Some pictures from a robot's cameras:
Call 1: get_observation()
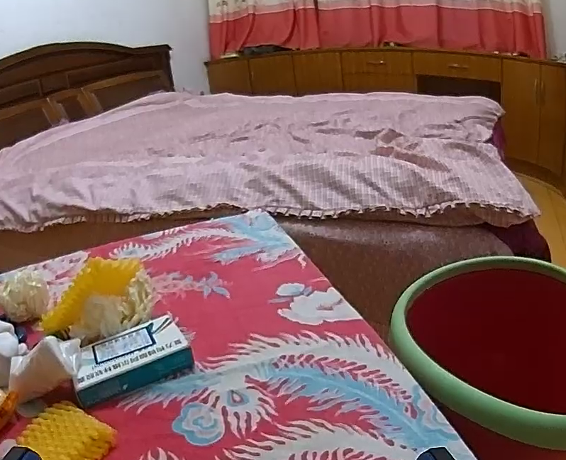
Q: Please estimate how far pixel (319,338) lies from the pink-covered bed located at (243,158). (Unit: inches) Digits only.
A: 31.0
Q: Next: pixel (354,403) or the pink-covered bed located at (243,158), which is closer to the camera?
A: pixel (354,403)
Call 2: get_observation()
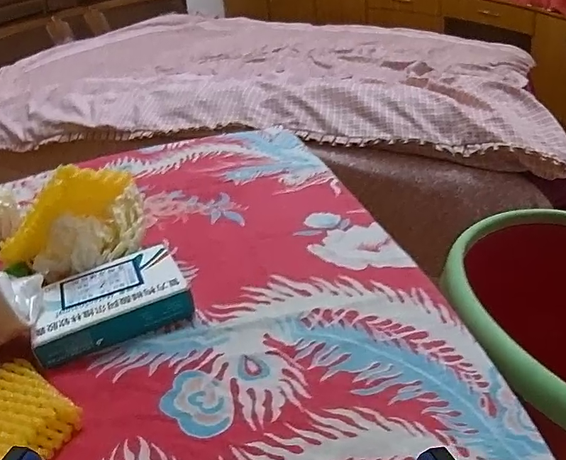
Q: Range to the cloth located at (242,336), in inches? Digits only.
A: 8.5
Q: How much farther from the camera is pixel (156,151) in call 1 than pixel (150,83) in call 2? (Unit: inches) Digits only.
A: 17.1
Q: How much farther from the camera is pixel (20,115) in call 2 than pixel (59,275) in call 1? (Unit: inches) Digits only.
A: 27.3
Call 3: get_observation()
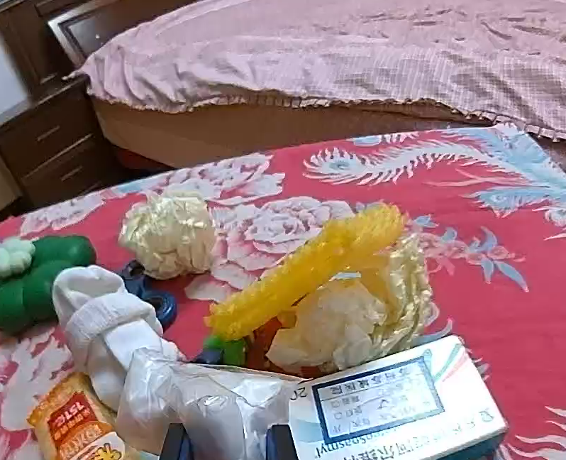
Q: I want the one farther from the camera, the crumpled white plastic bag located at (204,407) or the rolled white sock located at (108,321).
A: rolled white sock
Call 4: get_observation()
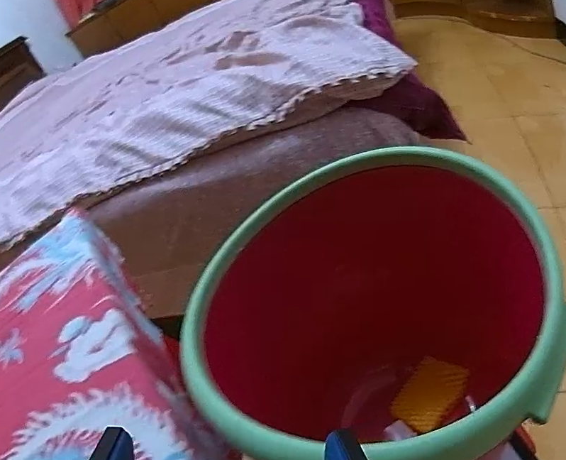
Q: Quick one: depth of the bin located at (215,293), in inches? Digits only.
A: 12.1
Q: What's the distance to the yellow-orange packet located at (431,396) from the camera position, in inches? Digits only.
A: 16.4
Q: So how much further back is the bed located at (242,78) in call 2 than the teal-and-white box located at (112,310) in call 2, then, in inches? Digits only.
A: 29.7
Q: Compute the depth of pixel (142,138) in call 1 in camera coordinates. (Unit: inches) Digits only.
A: 70.4
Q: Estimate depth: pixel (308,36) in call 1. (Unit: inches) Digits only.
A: 127.2
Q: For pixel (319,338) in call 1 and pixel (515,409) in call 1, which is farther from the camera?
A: pixel (319,338) in call 1
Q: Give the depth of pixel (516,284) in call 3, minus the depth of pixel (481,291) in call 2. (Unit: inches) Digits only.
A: -5.8
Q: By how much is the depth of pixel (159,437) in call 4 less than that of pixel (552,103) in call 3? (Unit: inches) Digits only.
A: 14.6
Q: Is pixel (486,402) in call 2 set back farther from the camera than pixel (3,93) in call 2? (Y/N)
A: N
